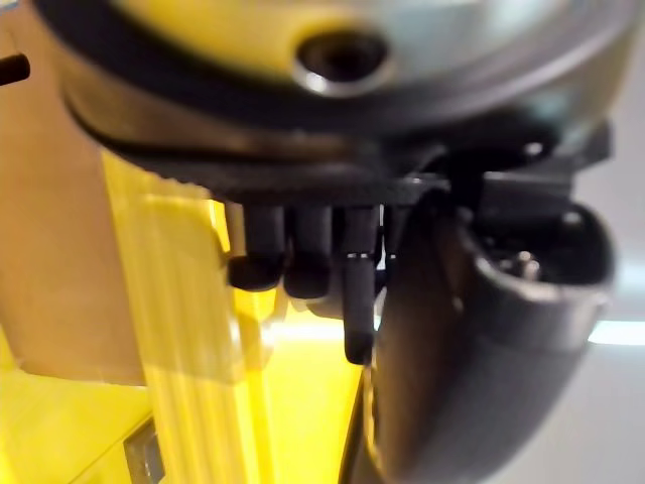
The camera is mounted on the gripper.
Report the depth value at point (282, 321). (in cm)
17
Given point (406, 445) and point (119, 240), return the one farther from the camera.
point (119, 240)
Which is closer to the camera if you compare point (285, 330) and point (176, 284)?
point (176, 284)
